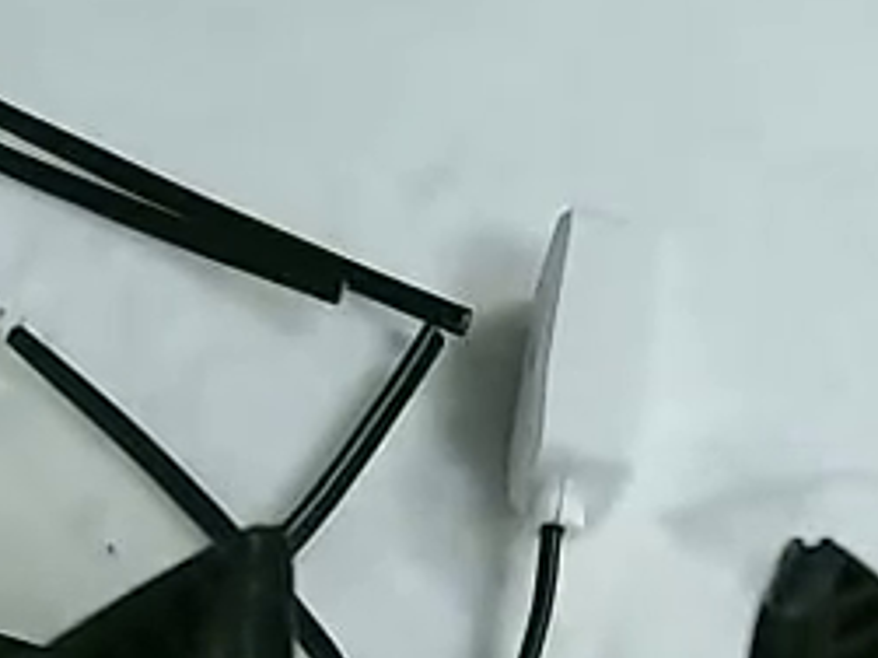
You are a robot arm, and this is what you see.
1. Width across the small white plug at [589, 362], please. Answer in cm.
about 2.1 centimeters
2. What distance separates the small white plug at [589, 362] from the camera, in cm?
about 26.0 centimeters
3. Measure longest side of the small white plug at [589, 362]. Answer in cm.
about 5.5 centimeters
